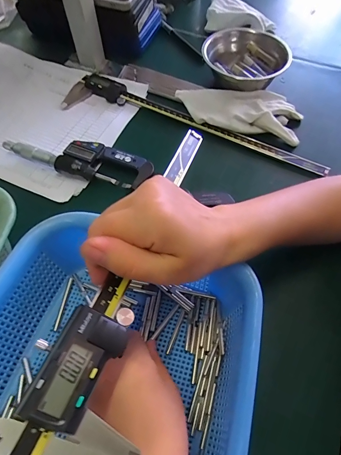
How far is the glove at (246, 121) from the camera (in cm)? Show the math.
Opposite edges: (177, 90), (300, 120)
Real size ≈ 18.2 cm
Size in pixels = √((300 − 177)² + (120 − 90)²) = 127 px
Focal length ≈ 300 px
Depth = focal length × real size / size in pixels = 300 × 18.2 / 127 = 43.0 cm
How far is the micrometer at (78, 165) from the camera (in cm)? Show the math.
Opposite edges: (4, 141), (153, 175)
Real size ≈ 19.4 cm
Size in pixels = √((153 − 4)² + (175 − 141)²) = 153 px
Depth = focal length × real size / size in pixels = 300 × 19.4 / 153 = 38.0 cm
